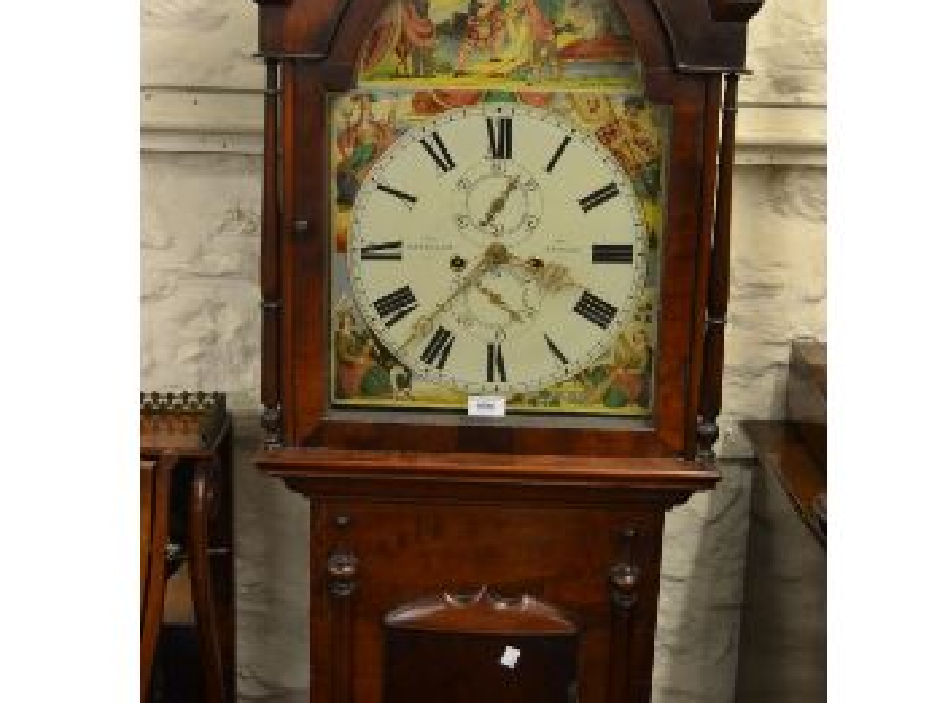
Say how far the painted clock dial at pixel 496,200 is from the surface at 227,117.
491 millimetres.
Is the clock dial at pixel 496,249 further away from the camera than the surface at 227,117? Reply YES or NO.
NO.
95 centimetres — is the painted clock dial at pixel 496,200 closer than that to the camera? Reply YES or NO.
NO.
